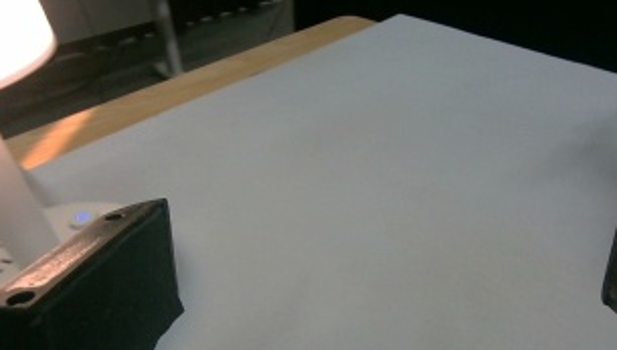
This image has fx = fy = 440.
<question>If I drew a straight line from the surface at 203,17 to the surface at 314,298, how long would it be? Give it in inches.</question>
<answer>79.8</answer>
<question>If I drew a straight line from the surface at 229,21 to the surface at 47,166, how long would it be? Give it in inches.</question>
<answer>76.9</answer>
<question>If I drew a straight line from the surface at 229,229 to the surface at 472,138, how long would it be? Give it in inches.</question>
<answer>8.8</answer>
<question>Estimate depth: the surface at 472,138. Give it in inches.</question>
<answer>14.9</answer>
